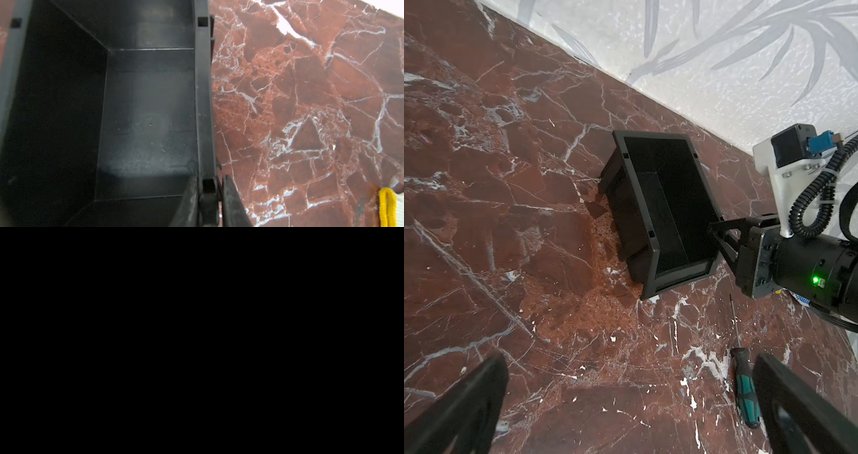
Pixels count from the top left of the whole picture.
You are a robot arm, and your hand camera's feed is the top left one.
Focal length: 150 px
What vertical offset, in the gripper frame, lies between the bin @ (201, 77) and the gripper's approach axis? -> 57 millimetres up
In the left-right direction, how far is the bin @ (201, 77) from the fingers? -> 3 millimetres to the left
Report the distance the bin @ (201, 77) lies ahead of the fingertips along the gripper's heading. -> 22 millimetres
